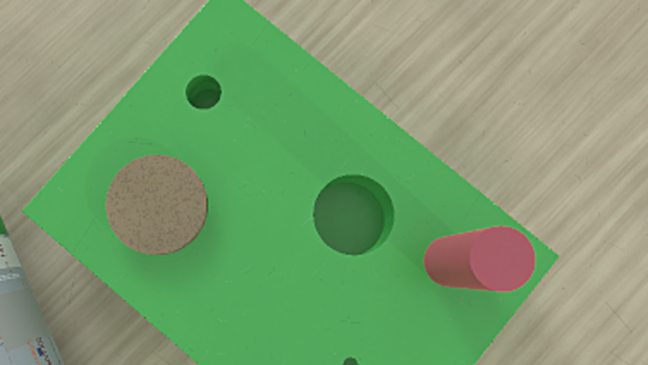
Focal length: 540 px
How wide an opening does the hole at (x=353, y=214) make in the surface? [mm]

39 mm

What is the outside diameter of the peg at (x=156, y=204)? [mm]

47 mm

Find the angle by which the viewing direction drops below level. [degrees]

79 degrees

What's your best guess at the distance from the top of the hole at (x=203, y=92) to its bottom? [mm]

21 mm

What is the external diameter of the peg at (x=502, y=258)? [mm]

24 mm

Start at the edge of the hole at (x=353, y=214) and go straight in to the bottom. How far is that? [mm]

24 mm

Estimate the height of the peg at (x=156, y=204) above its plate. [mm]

7 mm

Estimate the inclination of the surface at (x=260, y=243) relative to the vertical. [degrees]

90 degrees

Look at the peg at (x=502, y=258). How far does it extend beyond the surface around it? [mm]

60 mm

